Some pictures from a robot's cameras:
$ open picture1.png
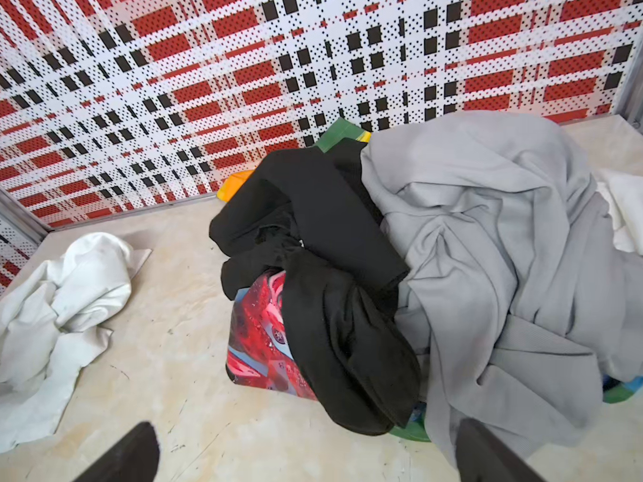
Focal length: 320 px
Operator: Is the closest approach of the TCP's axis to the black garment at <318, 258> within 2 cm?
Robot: nope
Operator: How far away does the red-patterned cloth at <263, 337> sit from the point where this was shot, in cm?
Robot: 30.8 cm
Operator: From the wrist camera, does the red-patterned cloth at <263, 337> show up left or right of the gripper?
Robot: left
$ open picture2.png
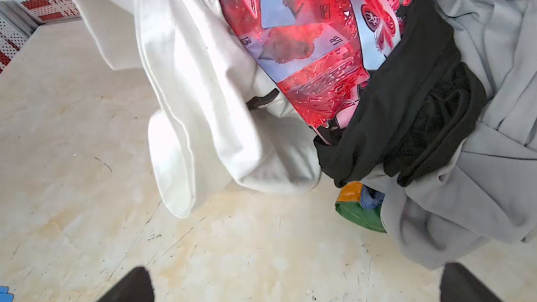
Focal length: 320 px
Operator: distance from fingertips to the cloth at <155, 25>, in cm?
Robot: 15.4 cm
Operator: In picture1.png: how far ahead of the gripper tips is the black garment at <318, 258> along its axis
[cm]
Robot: 19.8 cm
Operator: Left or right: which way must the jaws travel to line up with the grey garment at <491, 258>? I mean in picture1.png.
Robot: right
